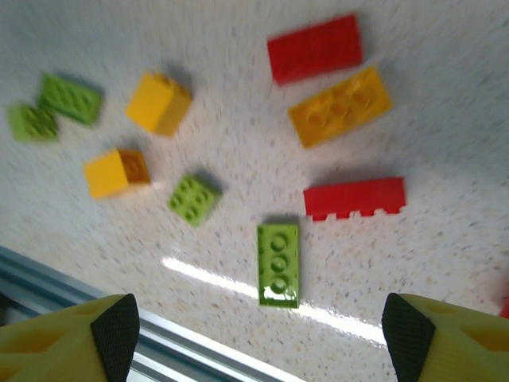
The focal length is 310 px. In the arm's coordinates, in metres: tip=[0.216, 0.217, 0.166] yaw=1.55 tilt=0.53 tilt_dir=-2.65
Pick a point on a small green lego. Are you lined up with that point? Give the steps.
Small green lego: at (278, 239)
Going straight down, the gripper lands at: (313, 238)
Error right in the picture ~ -0.026 m
Error up in the picture ~ -0.001 m
Picture right, in the arm's axes = (cos(yaw), sin(yaw)) = (cos(1.55), sin(1.55)) = (0.021, 1.000)
Picture up, in the arm's axes = (-sin(yaw), cos(yaw)) = (-1.000, 0.021)
Move = error right * picture right + error up * picture up = -0.026 * (0.021, 1.000) + (-0.001) * (-1.000, 0.021) = (0.000, -0.026) m
Goal = tip + move = (0.216, 0.217) + (0.000, -0.026) = (0.216, 0.191) m
Length of the move = sqrt(0.000**2 + (-0.026)**2) = 0.026 m
Lined up (within 0.02 m)? 0.026 >= 0.02, so no
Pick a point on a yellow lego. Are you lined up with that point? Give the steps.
Yellow lego: at (359, 99)
Going straight down, the gripper lands at: (313, 238)
Error right in the picture ~ 0.034 m
Error up in the picture ~ 0.098 m
Picture right, in the arm's axes = (cos(yaw), sin(yaw)) = (cos(1.55), sin(1.55)) = (0.021, 1.000)
Picture up, in the arm's axes = (-sin(yaw), cos(yaw)) = (-1.000, 0.021)
Move = error right * picture right + error up * picture up = 0.034 * (0.021, 1.000) + 0.098 * (-1.000, 0.021) = (-0.097, 0.036) m
Goal = tip + move = (0.216, 0.217) + (-0.097, 0.036) = (0.119, 0.253) m
Length of the move = sqrt((-0.097)**2 + 0.036**2) = 0.103 m
Lined up (within 0.02 m)? 0.103 >= 0.02, so no
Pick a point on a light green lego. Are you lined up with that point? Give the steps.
Light green lego: at (78, 103)
Going straight down, the gripper lands at: (313, 238)
Error right in the picture ~ -0.211 m
Error up in the picture ~ 0.120 m
Picture right, in the arm's axes = (cos(yaw), sin(yaw)) = (cos(1.55), sin(1.55)) = (0.021, 1.000)
Picture up, in the arm's axes = (-sin(yaw), cos(yaw)) = (-1.000, 0.021)
Move = error right * picture right + error up * picture up = -0.211 * (0.021, 1.000) + 0.120 * (-1.000, 0.021) = (-0.124, -0.208) m
Goal = tip + move = (0.216, 0.217) + (-0.124, -0.208) = (0.092, 0.009) m
Length of the move = sqrt((-0.124)**2 + (-0.208)**2) = 0.242 m
Lined up (within 0.02 m)? 0.242 >= 0.02, so no
